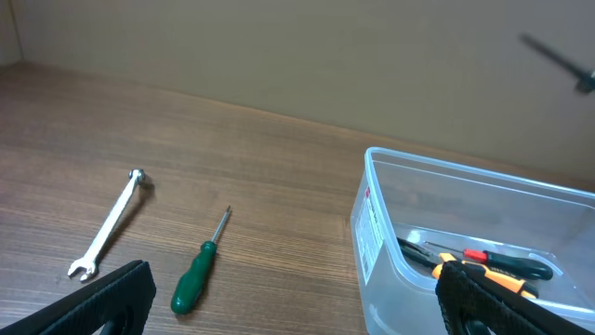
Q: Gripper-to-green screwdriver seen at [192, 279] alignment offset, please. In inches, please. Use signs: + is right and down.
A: (-3.5, 4.9)
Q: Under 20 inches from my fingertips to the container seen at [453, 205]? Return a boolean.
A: true
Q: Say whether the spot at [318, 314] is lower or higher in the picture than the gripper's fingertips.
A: lower
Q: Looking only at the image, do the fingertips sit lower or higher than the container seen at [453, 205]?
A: lower
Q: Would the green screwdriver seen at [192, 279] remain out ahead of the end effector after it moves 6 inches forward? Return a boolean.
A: false
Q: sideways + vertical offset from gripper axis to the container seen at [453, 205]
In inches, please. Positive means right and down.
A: (7.6, 5.2)
